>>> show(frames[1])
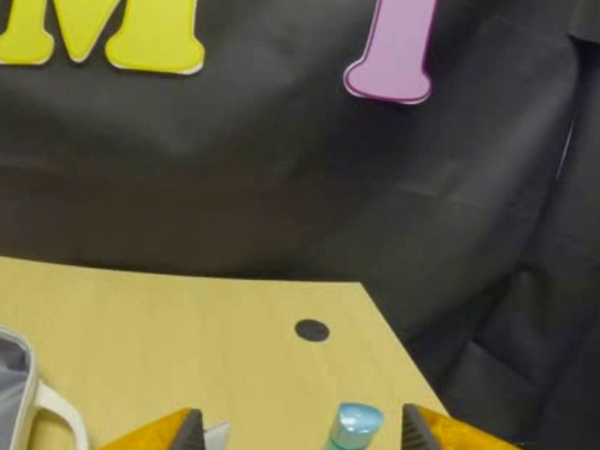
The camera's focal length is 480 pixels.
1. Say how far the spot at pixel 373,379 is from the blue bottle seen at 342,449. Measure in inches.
10.8
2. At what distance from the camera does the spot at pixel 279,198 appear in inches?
31.2
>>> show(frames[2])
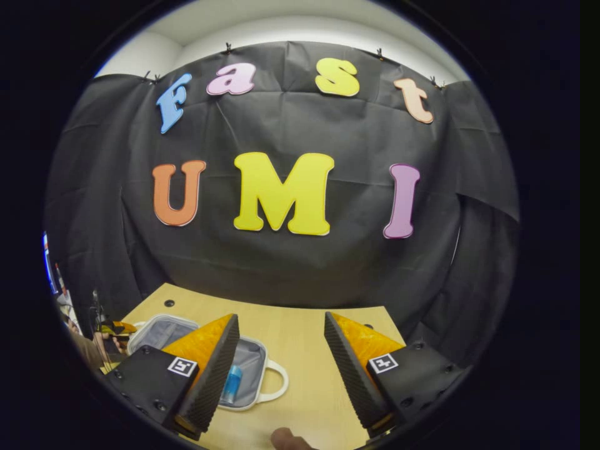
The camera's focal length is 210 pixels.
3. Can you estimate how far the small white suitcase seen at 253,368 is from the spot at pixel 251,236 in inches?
20.5
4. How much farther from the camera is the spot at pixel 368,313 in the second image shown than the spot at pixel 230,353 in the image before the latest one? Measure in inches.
6.0
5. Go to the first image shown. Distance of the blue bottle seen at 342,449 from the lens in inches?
15.5
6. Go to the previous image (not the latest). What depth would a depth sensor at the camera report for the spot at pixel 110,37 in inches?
24.4
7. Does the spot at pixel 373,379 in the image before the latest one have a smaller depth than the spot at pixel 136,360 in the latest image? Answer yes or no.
no
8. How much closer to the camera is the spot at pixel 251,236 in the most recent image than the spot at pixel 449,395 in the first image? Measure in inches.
17.7
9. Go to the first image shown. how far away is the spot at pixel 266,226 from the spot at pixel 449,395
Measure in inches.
31.5
